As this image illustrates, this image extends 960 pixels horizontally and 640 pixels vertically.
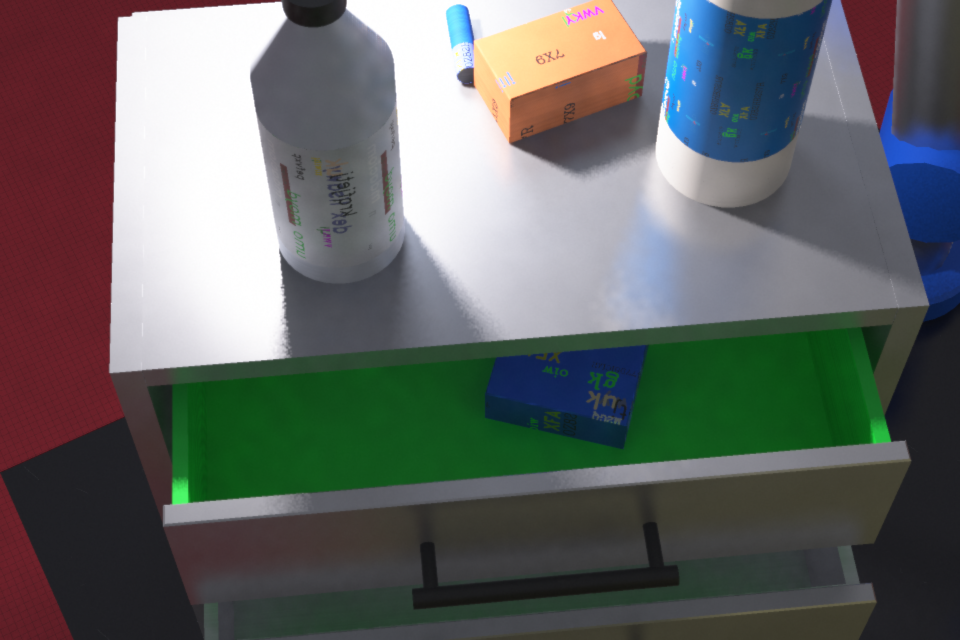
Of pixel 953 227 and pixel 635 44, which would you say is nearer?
pixel 635 44

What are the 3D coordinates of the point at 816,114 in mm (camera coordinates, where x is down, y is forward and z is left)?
(-118, 964, -193)

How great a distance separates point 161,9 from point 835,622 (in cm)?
199.7

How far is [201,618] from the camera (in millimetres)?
1139

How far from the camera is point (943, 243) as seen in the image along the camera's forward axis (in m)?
1.424

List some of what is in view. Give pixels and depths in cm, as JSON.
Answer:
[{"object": "bottle", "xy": [330, 141], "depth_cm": 79.9}]

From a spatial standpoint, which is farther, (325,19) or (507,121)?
(507,121)

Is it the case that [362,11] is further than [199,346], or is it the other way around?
[362,11]

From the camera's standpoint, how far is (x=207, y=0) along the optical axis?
2.718 metres

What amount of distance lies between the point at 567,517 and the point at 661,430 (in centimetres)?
12.7

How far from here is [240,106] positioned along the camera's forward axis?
3.171 feet

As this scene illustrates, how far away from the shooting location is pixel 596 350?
3.214 ft

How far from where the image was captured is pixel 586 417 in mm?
957

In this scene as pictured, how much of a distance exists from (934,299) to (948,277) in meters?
0.027

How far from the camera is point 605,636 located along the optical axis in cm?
95.3

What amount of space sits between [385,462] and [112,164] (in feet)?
5.481

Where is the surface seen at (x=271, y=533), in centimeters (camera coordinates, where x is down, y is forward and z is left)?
(10.9, 86.1, 10.7)

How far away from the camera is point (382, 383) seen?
3.284 feet
